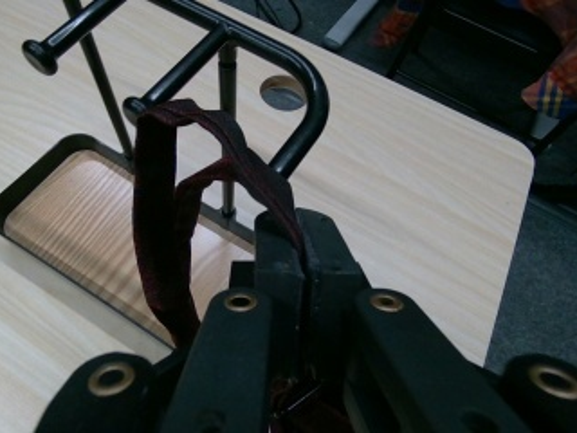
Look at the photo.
pixel of the tray: column 67, row 211
the surface at column 415, row 329 distance from viewpoint: 67 millimeters
the surface at column 76, row 217 range from camera: 287 millimeters
